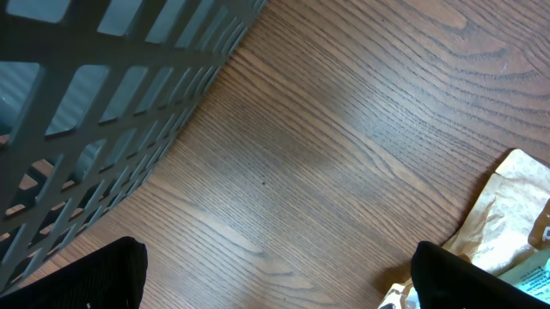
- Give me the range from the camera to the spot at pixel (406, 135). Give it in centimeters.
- 25.3 centimetres
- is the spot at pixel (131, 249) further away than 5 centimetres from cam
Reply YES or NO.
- YES
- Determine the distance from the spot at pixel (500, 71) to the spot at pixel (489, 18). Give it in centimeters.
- 4.4 centimetres
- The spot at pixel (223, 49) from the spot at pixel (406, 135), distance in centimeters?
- 17.6 centimetres
